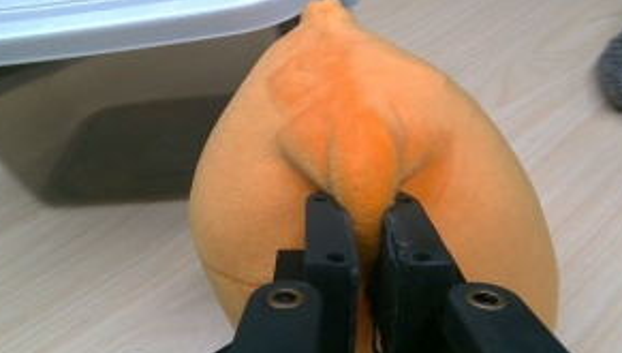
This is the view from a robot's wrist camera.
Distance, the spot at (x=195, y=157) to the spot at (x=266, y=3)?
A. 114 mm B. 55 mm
A
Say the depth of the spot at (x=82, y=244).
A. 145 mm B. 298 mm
B
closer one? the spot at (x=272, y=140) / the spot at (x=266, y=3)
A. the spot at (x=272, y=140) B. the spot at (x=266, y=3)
A
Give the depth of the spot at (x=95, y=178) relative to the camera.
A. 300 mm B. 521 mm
A
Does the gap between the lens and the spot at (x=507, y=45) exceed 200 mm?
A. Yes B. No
A
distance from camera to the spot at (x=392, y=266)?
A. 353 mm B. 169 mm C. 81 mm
C
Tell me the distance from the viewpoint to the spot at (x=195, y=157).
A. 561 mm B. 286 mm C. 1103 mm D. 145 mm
B
